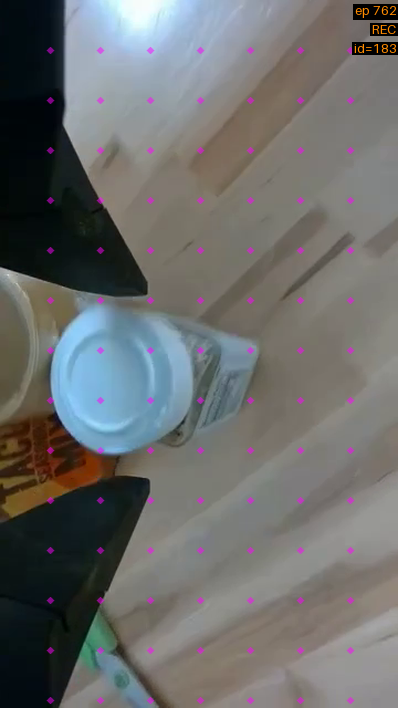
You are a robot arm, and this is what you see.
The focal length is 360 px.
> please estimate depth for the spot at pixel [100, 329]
Depth: 10.6cm.
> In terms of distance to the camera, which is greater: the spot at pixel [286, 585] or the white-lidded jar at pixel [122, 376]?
That would be the spot at pixel [286, 585].
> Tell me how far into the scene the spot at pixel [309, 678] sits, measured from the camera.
Somewhere near 18.7cm.
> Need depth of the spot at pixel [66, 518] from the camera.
The depth is 8.3cm.
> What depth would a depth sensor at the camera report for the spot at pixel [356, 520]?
Roughly 17.8cm.
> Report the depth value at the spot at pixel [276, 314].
Depth: 19.2cm.
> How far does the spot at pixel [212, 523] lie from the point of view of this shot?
Its depth is about 20.7cm.
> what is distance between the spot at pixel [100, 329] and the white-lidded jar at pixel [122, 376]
About 1.6cm apart.
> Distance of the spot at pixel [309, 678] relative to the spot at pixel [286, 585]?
Looks like 4.8cm.
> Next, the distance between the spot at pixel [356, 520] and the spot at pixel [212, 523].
Close to 7.8cm.
